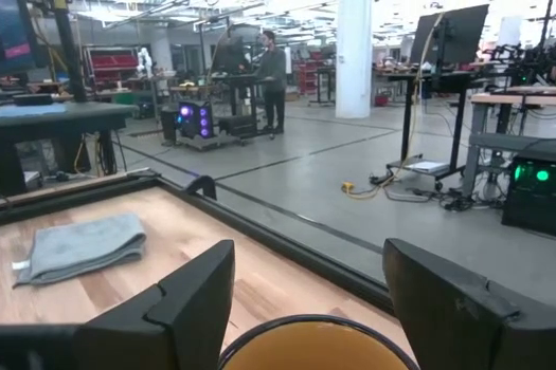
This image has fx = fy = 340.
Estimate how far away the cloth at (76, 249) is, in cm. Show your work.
Real span ~ 15.3 cm
Opposite edges: (29, 259), (144, 236)
Span in the image = sqrt((144 - 29)**2 + (259 - 236)**2) = 117 px
Distance = focal length * real span / span in the image = 340 * 15.3 / 117 = 44.5 cm
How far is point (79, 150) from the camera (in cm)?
339.5
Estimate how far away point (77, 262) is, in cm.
45.2
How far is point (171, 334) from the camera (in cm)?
5.8
